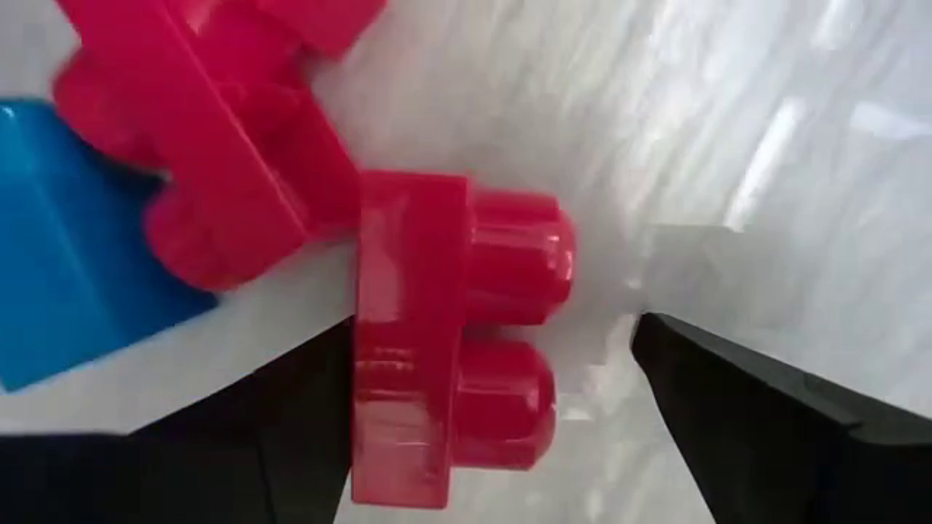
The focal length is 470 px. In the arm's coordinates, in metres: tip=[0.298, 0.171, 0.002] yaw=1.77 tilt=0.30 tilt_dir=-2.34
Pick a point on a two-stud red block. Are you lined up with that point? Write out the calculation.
Two-stud red block: at (459, 350)
Spot straight below the gripper: (512, 343)
Gap right in the picture ≈ -0.008 m
Gap up in the picture ≈ 0.006 m
Picture right, in the arm's axes = (cos(yaw), sin(yaw)) = (cos(1.77), sin(1.77)) = (-0.198, 0.980)
Picture up, in the arm's axes = (-sin(yaw), cos(yaw)) = (-0.980, -0.198)
Move = gap right · picture right + gap up · picture up = -0.008 · (-0.198, 0.980) + 0.006 · (-0.980, -0.198) = (-0.004, -0.009) m
Goal = tip + move = (0.298, 0.171) + (-0.004, -0.009) = (0.294, 0.162) m
Length of the move = √((-0.004)² + (-0.009)²) = 0.010 m
Lined up (within 0.02 m)? 0.010 < 0.02, so yes
